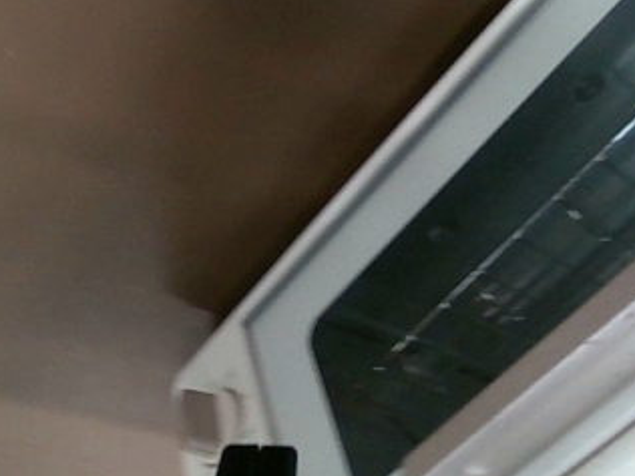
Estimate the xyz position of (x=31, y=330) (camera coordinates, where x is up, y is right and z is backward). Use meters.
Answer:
(-0.049, -0.151, -0.409)

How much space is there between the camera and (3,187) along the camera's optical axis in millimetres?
345

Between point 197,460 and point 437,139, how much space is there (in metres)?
0.187

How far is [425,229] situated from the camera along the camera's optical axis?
1.100ft

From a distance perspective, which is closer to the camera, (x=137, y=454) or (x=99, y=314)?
(x=99, y=314)

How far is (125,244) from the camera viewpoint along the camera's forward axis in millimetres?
387

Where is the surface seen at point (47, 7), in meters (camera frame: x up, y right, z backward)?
(0.089, -0.105, -0.296)

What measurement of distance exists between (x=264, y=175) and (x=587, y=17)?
16.7cm

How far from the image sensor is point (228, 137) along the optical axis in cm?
36.1

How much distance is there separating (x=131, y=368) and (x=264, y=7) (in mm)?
233

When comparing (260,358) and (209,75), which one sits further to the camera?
(260,358)

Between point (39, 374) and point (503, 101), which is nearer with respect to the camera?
point (503, 101)

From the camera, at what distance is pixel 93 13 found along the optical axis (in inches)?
11.88

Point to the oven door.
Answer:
[471,330]

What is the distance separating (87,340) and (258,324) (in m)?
0.107

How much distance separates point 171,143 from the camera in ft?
1.161

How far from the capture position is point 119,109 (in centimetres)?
33.5

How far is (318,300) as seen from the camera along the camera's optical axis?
1.158ft
